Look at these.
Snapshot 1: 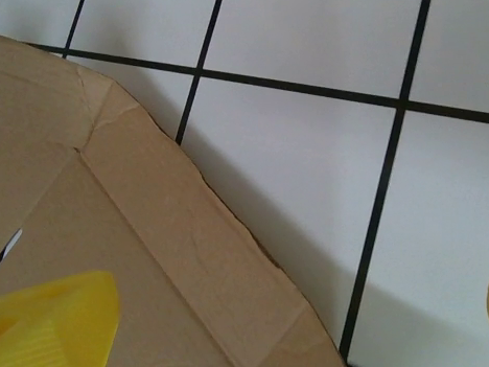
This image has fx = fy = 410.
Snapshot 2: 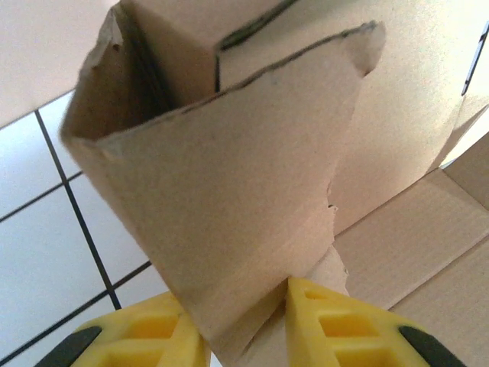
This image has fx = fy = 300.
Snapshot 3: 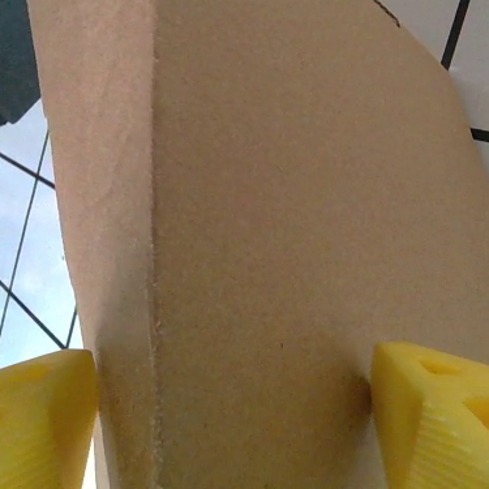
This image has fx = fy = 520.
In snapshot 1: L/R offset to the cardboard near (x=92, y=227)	left by 10.4 centimeters
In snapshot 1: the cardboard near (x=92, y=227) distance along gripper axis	9.9 centimeters
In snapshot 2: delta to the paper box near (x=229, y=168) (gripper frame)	left by 0.4 centimeters, then up by 5.2 centimeters, then back by 2.2 centimeters
